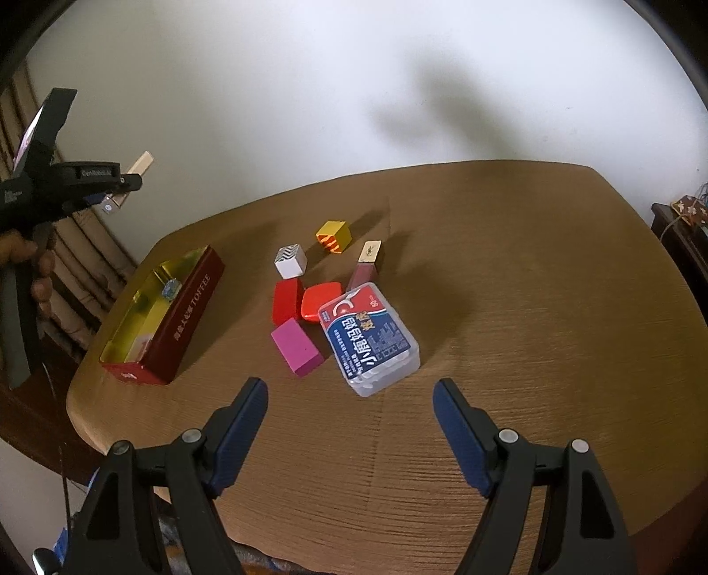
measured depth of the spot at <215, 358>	292 mm
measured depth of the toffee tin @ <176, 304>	324 mm
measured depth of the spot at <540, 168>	364 mm
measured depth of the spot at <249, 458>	200 mm
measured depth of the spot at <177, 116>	411 mm
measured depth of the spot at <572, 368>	171 mm
